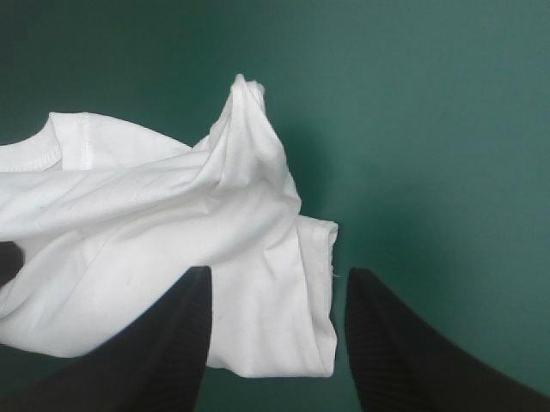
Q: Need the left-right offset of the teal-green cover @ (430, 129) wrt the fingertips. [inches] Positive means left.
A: -3
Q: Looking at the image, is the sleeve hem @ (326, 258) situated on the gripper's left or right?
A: right
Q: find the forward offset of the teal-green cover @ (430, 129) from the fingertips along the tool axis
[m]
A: 0.13
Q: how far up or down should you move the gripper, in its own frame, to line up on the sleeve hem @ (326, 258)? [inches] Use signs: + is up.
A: -2
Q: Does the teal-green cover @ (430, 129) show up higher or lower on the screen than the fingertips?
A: higher
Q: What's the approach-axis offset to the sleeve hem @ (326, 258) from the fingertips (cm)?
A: 11
